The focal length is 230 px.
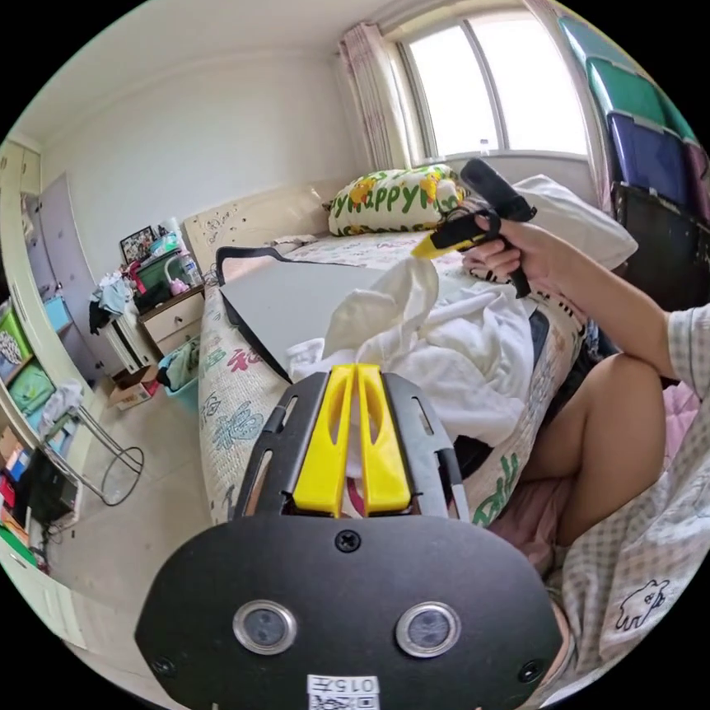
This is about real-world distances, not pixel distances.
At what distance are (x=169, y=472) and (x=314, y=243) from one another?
6.691 ft

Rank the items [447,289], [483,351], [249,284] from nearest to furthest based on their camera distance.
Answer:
[483,351] → [447,289] → [249,284]

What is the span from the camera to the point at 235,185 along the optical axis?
180.2cm

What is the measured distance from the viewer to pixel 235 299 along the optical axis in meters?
0.935

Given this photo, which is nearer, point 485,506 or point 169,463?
point 485,506

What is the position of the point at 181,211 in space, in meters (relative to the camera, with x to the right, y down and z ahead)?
(-1.694, -1.419, 1.623)

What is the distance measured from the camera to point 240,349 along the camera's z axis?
21.00 inches

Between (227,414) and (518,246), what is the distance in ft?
1.569

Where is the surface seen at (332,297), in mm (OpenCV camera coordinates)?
(-62, -157, 622)

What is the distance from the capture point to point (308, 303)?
63.2 centimetres

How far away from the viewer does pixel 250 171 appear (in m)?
1.817

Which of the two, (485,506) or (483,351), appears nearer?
(485,506)

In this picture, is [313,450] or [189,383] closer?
[313,450]

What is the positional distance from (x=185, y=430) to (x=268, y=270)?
42.63 inches

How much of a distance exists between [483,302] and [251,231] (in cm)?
234.9

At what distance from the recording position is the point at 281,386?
0.368m

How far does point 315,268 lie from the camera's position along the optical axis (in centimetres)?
101.0

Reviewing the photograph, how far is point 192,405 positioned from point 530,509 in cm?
129.4

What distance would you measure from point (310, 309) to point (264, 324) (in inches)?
5.08

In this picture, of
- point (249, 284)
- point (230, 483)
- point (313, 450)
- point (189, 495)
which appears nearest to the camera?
point (313, 450)

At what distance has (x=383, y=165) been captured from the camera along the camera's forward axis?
6.450 ft

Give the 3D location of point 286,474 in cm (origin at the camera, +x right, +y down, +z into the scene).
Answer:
(-2.2, 3.8, 6.6)

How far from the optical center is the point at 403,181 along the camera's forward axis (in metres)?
1.430
